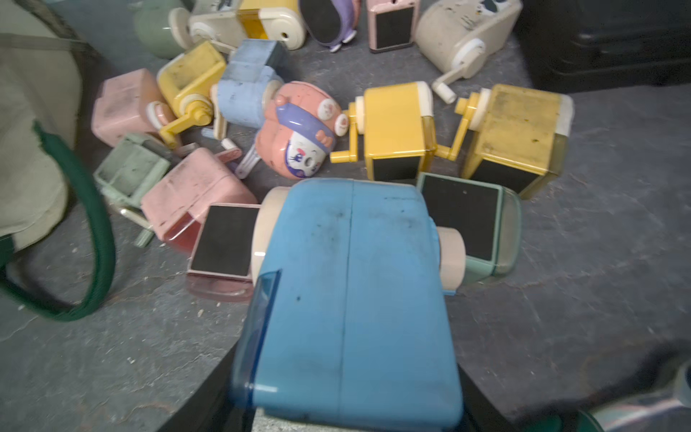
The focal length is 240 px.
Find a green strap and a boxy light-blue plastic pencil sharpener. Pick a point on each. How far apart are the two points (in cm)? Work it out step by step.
Green strap: pixel (97, 294), depth ~ 23.6 cm
Boxy light-blue plastic pencil sharpener: pixel (344, 357), depth ~ 6.0 cm
Offset in the image plane ~ 24.2 cm
Depth offset = 23.6 - 6.0 = 17.6 cm
Straight-line distance = sqrt(offset in the image plane**2 + depth offset**2) = sqrt(24.2**2 + 17.6**2) = 29.9 cm
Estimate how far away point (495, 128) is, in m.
0.198
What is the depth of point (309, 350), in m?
0.060
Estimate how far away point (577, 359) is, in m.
0.176
